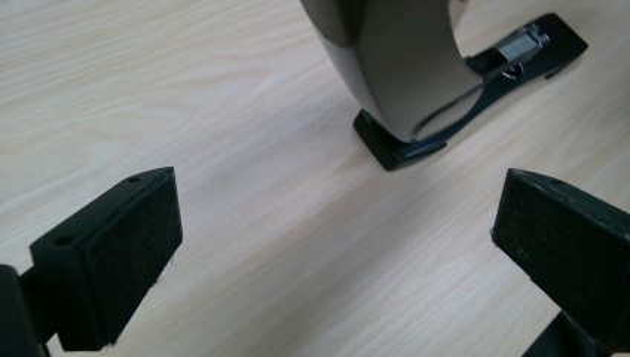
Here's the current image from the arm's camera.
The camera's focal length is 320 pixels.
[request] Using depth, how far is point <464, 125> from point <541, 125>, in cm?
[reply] 8.0
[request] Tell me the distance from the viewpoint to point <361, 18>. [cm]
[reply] 5.7
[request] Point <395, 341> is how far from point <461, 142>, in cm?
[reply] 14.3
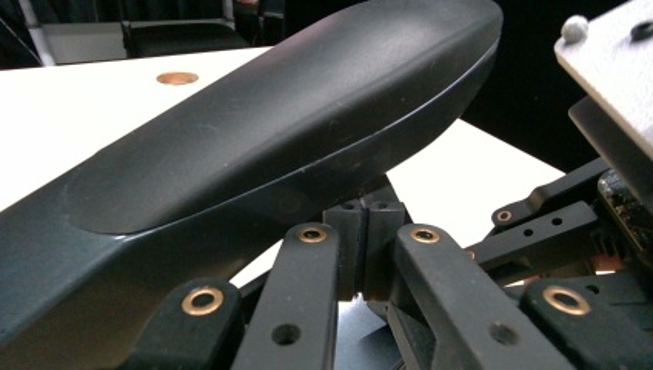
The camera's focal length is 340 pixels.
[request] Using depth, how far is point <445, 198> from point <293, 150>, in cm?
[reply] 21.7
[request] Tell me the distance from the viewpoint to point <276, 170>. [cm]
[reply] 7.5
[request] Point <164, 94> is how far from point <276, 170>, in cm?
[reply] 34.6
